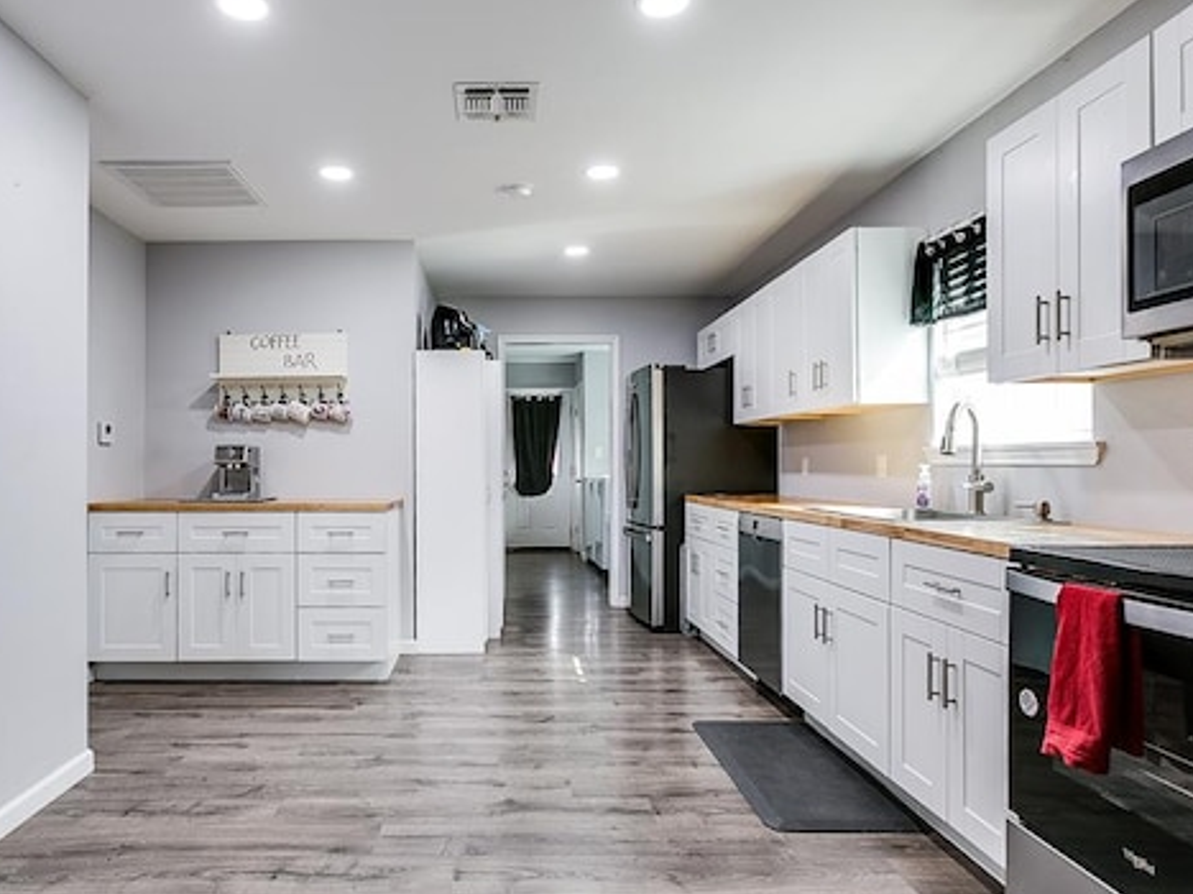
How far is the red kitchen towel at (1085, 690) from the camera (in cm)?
149.4
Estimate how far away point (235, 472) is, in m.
4.367
